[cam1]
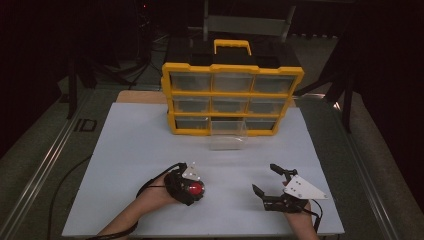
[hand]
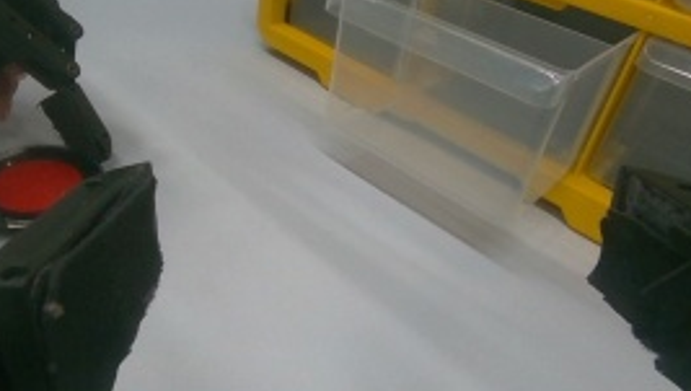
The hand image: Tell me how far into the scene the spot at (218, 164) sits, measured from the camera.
30.7 cm

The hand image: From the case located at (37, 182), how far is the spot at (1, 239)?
3.3 cm

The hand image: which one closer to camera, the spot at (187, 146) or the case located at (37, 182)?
the case located at (37, 182)

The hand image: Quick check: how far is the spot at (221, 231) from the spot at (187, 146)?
7.6 cm

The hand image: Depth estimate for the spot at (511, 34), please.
28.8 cm

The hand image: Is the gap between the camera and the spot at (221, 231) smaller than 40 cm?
yes

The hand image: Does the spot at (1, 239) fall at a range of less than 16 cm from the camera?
no

